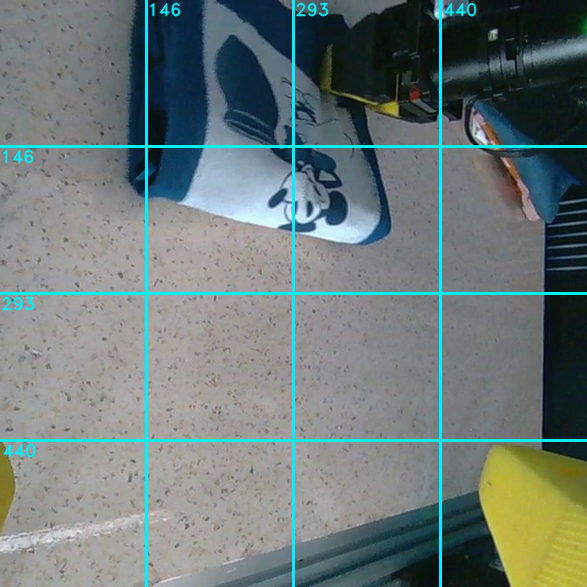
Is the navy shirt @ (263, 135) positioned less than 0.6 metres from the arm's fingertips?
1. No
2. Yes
2
